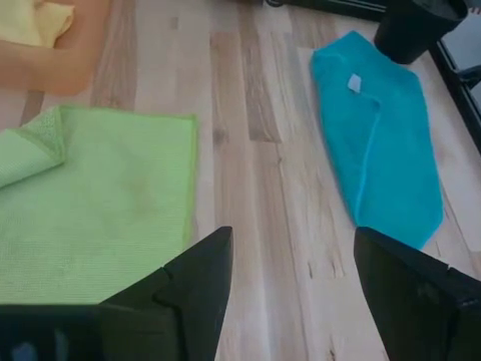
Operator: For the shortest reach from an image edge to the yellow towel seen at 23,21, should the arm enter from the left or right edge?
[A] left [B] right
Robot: A
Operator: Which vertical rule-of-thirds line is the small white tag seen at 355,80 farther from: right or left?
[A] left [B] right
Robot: A
